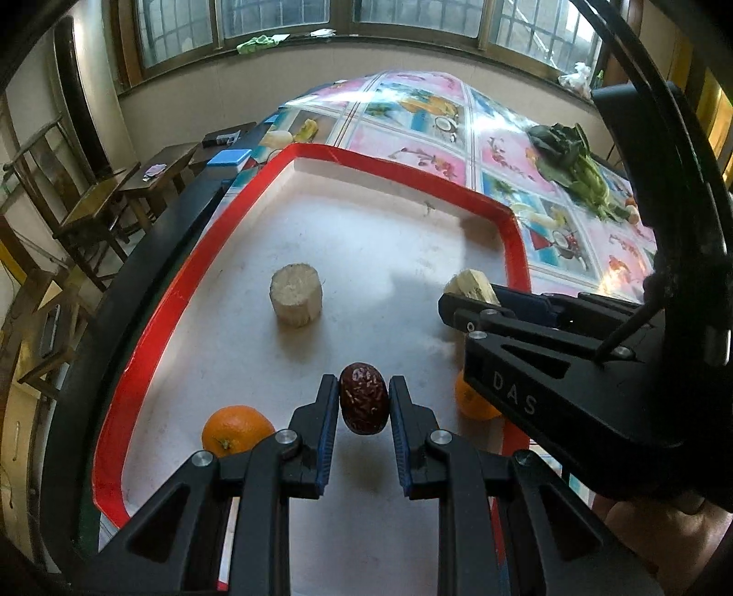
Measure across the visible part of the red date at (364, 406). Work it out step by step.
Actual span ~ 3.0 cm
Edges: (362, 362), (366, 435)
Span in pixels = sqrt((366 - 362)**2 + (435 - 362)**2) = 73 px
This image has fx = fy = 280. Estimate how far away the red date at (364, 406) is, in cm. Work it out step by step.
Depth = focal length * actual span / span in pixels = 280 * 3.0 / 73 = 11.5 cm
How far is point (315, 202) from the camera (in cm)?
19.8
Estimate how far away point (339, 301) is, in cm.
16.0
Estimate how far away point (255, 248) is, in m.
0.172
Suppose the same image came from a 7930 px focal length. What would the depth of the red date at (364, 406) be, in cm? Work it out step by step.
Depth = focal length * actual span / span in pixels = 7930 * 3.0 / 73 = 325.9 cm
